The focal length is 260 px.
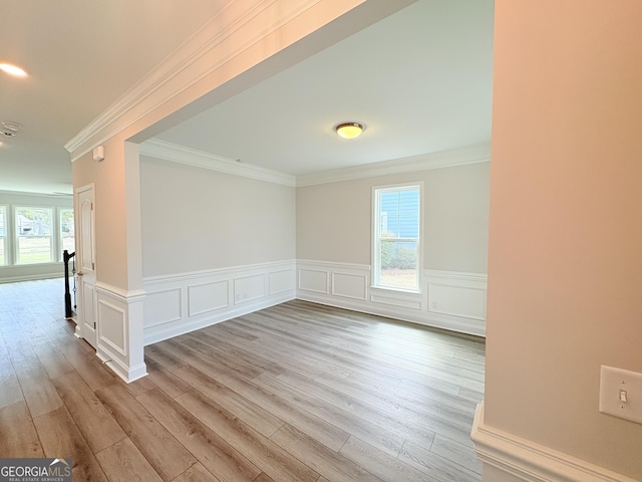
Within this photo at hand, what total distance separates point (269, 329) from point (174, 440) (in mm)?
2084

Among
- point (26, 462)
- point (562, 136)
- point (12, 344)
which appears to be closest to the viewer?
point (562, 136)

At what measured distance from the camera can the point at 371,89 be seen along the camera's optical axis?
6.96ft

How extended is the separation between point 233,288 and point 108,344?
70.7 inches

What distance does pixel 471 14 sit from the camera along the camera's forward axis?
1.39 m

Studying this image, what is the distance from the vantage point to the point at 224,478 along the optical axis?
1546mm

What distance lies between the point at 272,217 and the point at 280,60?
12.8 ft

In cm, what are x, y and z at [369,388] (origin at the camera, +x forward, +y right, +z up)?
(244, 47, -141)

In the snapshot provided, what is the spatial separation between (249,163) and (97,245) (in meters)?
2.42

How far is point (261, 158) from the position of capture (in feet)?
13.4

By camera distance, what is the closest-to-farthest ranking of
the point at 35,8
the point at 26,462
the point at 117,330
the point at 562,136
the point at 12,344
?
the point at 562,136
the point at 35,8
the point at 26,462
the point at 117,330
the point at 12,344

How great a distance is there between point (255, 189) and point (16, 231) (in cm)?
825

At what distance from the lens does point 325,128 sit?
9.54ft

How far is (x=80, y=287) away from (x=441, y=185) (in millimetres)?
5472

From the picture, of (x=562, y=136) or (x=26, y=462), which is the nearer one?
(x=562, y=136)

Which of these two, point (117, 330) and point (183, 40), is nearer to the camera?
point (183, 40)

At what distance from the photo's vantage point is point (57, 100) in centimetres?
230

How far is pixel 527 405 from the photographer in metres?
0.66

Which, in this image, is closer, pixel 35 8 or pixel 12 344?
pixel 35 8

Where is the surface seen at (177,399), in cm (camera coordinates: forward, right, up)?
(227, -128, -140)

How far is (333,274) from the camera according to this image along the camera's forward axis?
5.09 meters

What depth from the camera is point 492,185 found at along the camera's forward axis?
2.27 ft

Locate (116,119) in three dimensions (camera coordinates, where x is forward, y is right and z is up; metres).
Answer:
(2.51, -2.01, 1.19)
